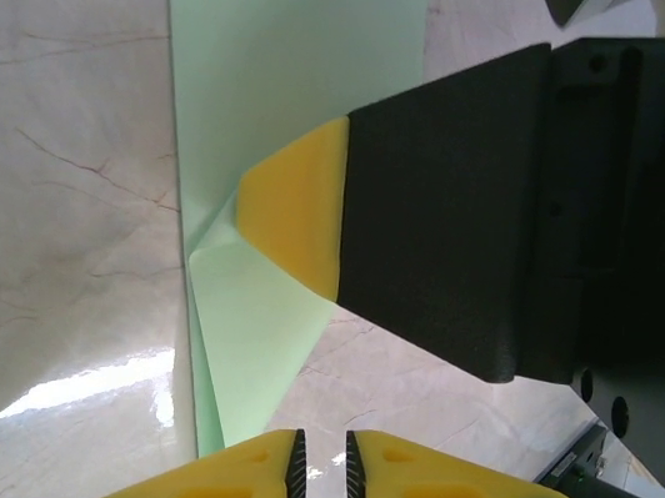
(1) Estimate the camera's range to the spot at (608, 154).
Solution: 8.8 cm.
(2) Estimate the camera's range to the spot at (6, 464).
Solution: 9.8 cm.
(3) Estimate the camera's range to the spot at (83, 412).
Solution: 10.8 cm.
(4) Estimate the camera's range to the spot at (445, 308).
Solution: 8.8 cm.
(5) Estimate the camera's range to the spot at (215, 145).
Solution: 12.1 cm.
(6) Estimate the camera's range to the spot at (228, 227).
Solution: 12.8 cm.
